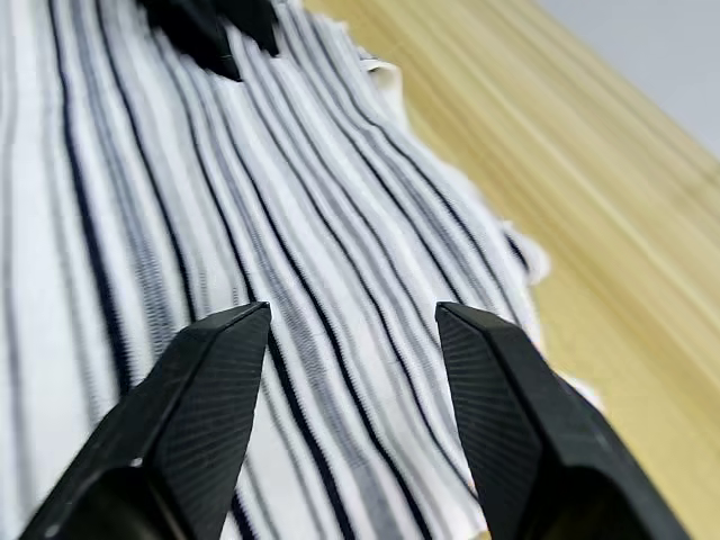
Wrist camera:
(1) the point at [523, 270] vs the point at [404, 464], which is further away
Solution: I think the point at [523, 270].
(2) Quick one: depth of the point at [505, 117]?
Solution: I'd estimate 11.5 inches.
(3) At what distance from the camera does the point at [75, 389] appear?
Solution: About 3.5 inches.
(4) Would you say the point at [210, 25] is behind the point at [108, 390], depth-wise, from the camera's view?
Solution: Yes
